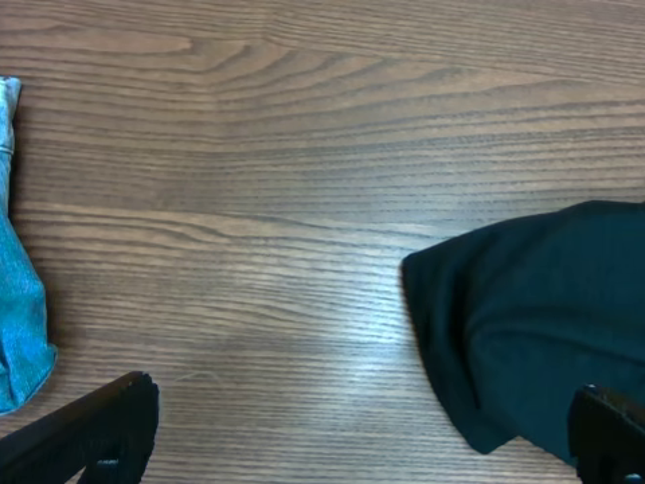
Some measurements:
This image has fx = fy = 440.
lateral move to align with the black garment near (624, 296) - 0.154 m right.
fingers to the black garment near (624, 296) forward along the tool axis - 0.148 m.
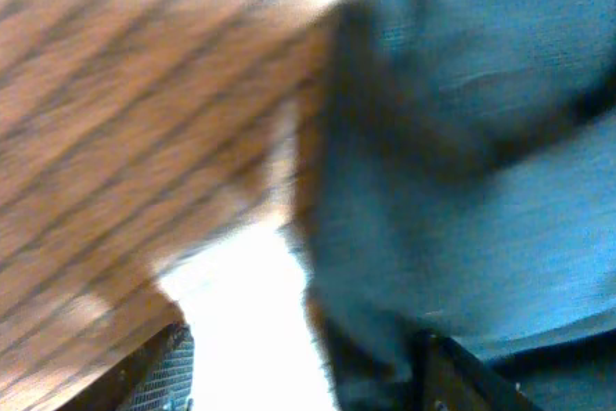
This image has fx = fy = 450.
lateral move to align with the black garment near (562, 262) - 0.054 m right.
fingers to the black garment near (562, 262) forward along the tool axis - 0.006 m.
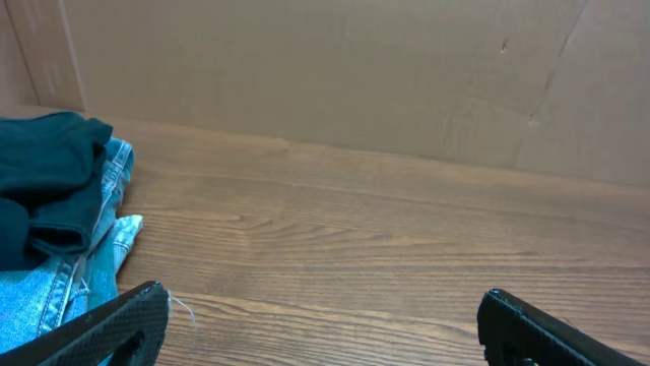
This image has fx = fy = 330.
lateral move to align with the black garment near (53, 154) - 0.232 m left.
fingers to the jeans near (48, 294) forward along the tool axis - 0.078 m.
